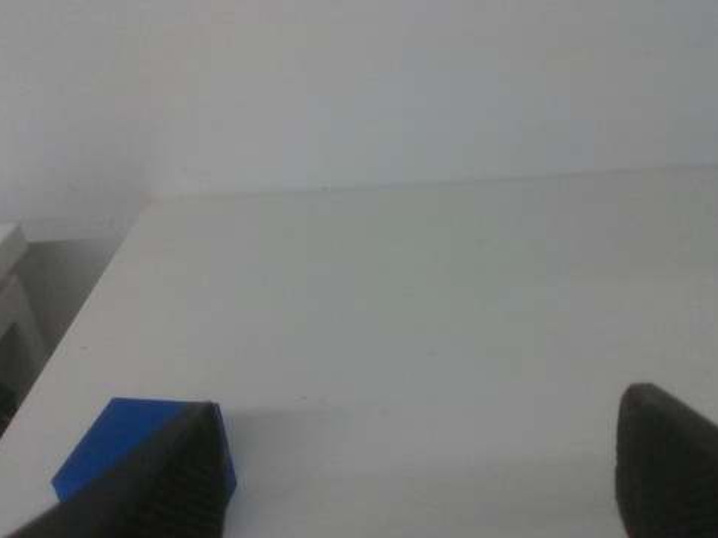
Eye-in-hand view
Is the blue cube at <121, 431> further back in the scene than point <159, 446>?
Answer: Yes
If I'm looking through this camera, how far away is point <398, 102>? Round it.
Answer: ~0.61 m
Along the viewing direction, how far away is point <87, 452>? Round it.
Answer: ~0.29 m
what depth is point <222, 223> at
Round it.
Answer: ~0.61 m
Which is more close to camera, point <627, 298> or point <519, 51>?
Answer: Point <627, 298>
Judging from the image, how far is point <398, 102> from the blue cube at <121, 431>? Round it.
Answer: ~0.41 m
